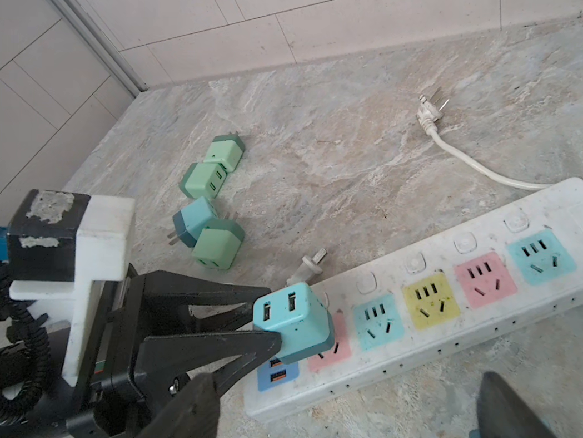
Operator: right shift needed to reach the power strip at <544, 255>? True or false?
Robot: True.
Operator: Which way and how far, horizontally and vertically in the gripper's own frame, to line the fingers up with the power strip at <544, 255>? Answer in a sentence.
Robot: In the gripper's own frame, pointing the fingers straight at the power strip at <544, 255> calls for a shift of 147 millimeters to the right and 84 millimeters down.
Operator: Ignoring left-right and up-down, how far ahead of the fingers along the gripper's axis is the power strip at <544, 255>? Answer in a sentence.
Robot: Projected onto the approach axis, the distance from the fingertips to the power strip at <544, 255> comes to 159 millimeters.
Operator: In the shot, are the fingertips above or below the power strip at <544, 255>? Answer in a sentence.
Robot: In the shot, the fingertips are below the power strip at <544, 255>.
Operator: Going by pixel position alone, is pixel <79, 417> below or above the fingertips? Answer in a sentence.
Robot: Pixel <79, 417> appears below the fingertips in the photo.
